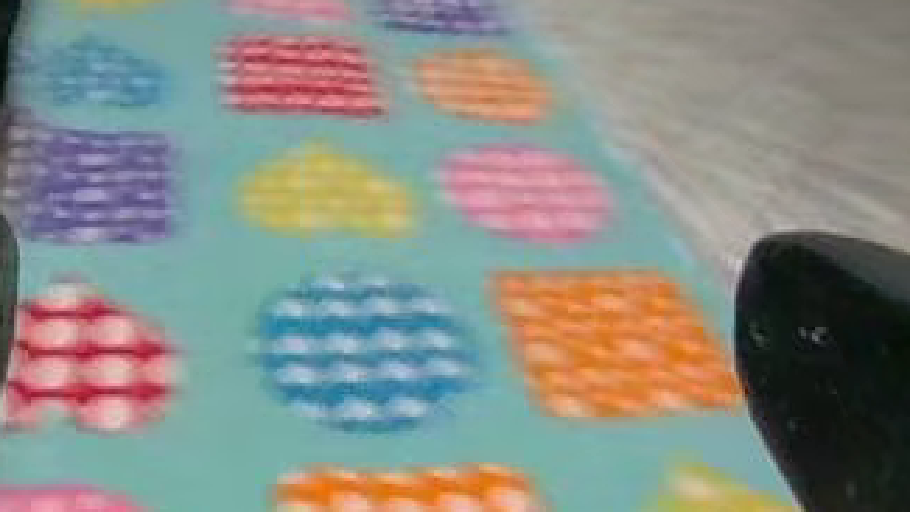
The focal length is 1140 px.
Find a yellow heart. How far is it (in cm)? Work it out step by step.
Pixel: (315, 191)
Opposite edges: (242, 186), (407, 191)
Size in the image = sqrt((407 - 242)^2 + (191 - 186)^2) = 165 px
Real size ≈ 12.1 cm
Depth = focal length * real size / size in the image = 1140 * 12.1 / 165 = 83.6 cm
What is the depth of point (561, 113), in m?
0.96
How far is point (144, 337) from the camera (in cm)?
66.6
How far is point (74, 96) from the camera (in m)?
0.89
